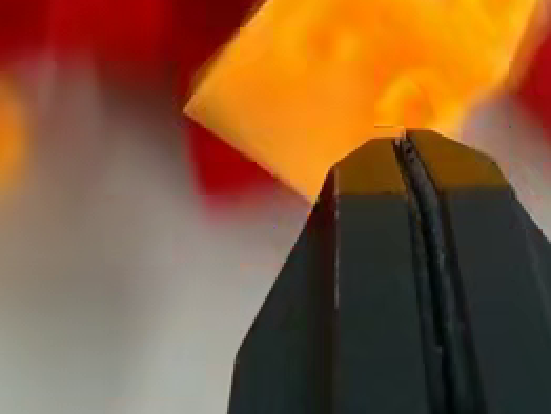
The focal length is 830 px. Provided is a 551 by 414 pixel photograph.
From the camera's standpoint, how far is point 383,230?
0.073 m

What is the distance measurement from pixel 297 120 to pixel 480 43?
3.0cm

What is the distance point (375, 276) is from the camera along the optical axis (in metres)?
0.069

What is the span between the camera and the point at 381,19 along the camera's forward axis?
11.8 centimetres

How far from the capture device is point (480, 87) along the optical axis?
120 mm

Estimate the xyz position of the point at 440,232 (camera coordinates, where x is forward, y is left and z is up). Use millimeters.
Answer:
(73, -15, -2)

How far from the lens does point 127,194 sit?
13.8 cm

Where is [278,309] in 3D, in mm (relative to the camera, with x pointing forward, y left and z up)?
(73, 0, -9)

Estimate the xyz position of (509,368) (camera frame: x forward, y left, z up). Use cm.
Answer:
(6.1, -1.7, -1.2)

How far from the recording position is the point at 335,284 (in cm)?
6.9

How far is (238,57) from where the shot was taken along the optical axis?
0.117 metres

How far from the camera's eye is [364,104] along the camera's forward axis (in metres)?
0.118

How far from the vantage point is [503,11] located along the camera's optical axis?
4.79 inches
